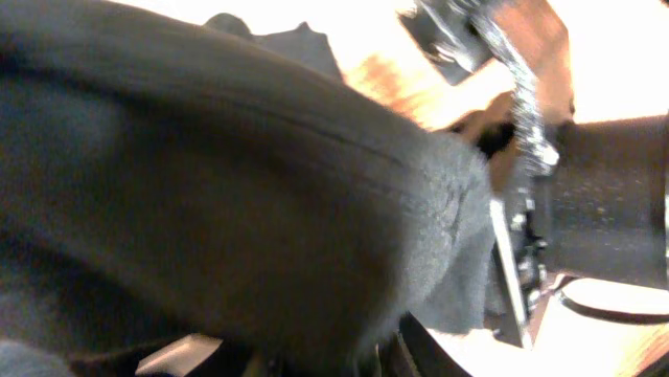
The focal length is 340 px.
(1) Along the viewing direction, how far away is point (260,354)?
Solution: 6.3 centimetres
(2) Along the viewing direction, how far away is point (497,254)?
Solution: 11.0 centimetres
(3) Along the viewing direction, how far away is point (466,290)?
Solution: 11.2 centimetres
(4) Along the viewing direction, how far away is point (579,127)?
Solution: 12.1 centimetres
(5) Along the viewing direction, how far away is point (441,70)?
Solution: 12.4 centimetres
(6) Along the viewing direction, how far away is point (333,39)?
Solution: 21.5 centimetres
